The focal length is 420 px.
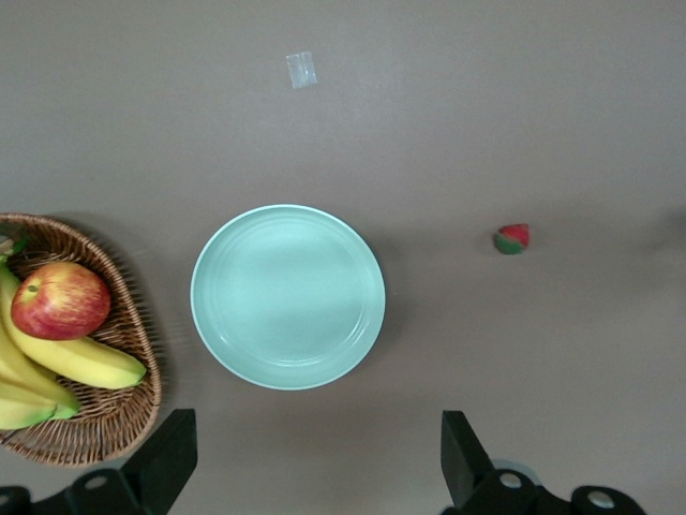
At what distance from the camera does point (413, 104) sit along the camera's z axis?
16.00 inches

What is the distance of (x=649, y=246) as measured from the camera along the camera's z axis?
1.457 ft

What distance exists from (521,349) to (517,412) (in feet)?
0.264

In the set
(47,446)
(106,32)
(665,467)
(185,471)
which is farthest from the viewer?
(665,467)

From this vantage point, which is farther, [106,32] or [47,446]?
[47,446]

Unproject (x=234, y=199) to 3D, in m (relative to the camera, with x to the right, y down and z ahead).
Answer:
(-0.114, -0.064, 0.423)

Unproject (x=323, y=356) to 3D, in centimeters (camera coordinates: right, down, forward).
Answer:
(-2.5, 10.3, 45.5)

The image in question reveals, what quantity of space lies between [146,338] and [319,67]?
1.052ft

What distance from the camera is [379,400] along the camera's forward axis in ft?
1.570

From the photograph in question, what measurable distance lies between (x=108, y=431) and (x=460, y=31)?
0.560 m

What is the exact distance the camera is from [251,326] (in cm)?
44.8

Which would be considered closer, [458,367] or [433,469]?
[458,367]

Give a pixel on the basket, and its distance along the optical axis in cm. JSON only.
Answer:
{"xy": [108, 430], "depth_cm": 46.3}

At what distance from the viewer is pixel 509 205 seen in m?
0.431

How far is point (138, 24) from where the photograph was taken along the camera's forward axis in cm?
38.5

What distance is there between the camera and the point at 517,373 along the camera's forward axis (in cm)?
47.5

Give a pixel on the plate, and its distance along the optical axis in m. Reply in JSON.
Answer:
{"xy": [288, 298], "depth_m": 0.444}

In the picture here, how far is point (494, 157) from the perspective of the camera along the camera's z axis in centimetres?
41.9

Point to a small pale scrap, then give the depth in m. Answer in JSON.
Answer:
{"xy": [301, 70], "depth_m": 0.397}

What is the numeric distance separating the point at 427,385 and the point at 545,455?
0.177 m
